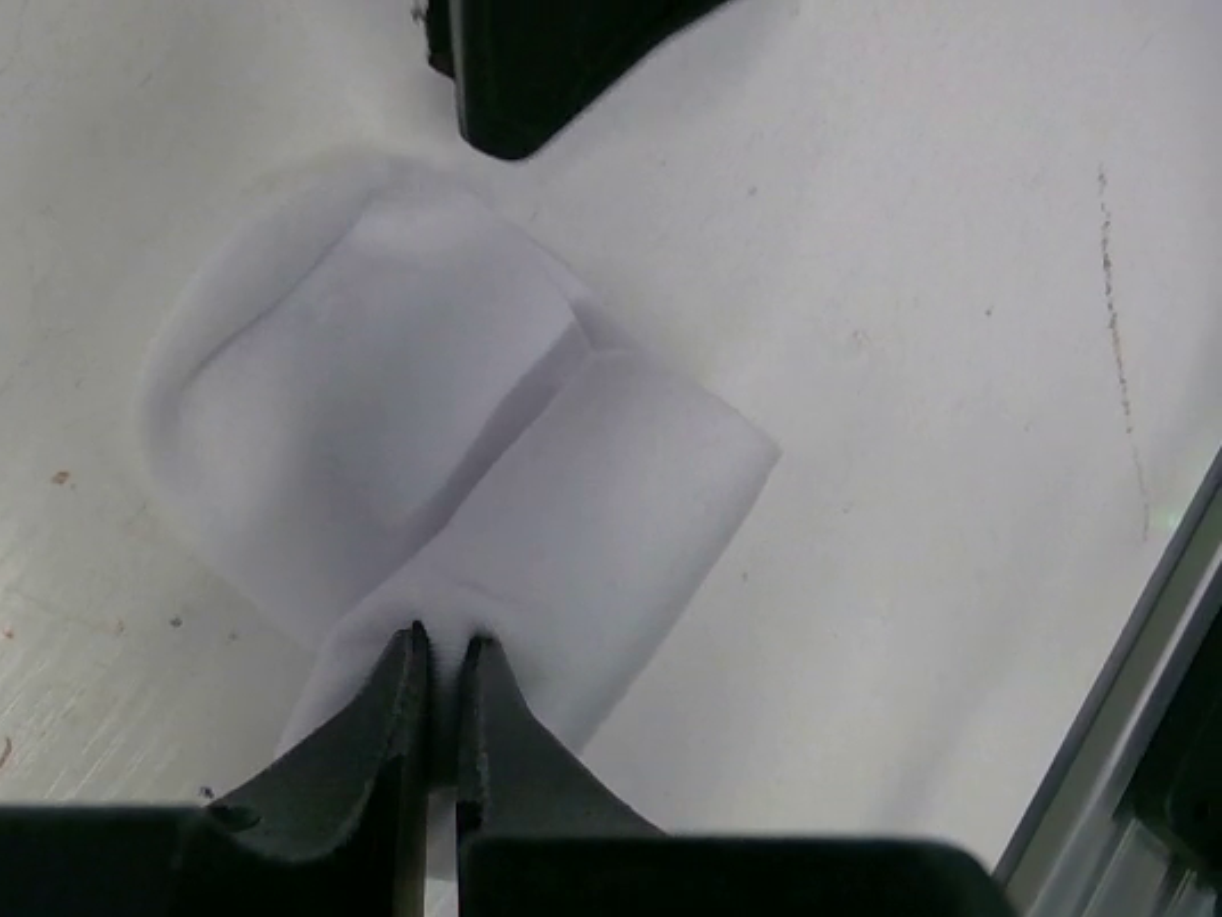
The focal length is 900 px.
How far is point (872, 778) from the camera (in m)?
0.215
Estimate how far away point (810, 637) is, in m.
0.207
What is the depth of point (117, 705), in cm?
15.7
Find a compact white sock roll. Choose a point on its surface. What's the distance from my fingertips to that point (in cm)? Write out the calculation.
Where the fingertips would meet: at (453, 655), depth ≈ 14.9 cm
Compact white sock roll: at (397, 418), depth ≈ 16.7 cm
Forward = object depth - fingertip depth = 16.7 - 14.9 = 1.8 cm
Right of the fingertips ≈ -1.1 cm
Down from the fingertips ≈ -4.2 cm
Total distance = √(forward² + right² + down²) = √(1.8² + (-1.1)² + (-4.2)²) = 4.7 cm
